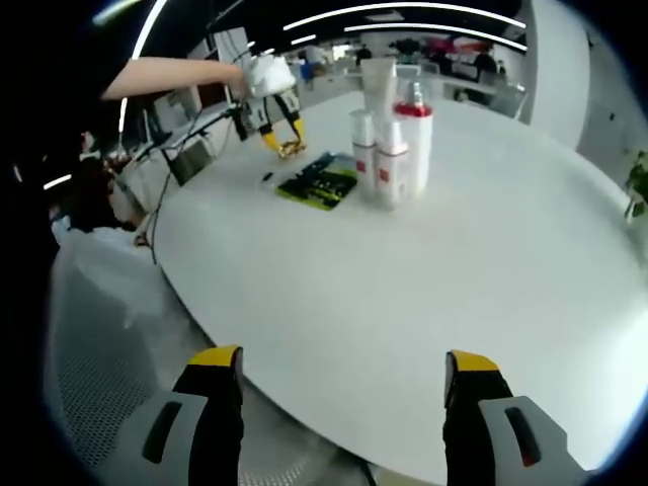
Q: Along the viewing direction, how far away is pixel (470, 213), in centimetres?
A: 24.5 centimetres
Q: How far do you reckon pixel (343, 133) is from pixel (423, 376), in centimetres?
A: 51.7 centimetres
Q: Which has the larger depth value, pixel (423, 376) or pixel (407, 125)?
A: Pixel (407, 125)
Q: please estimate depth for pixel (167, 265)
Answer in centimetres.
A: 27.5 centimetres
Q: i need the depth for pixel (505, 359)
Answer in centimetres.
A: 12.9 centimetres
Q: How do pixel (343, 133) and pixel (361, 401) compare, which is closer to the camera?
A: Pixel (361, 401)
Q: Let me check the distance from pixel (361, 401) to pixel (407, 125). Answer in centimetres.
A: 27.2 centimetres
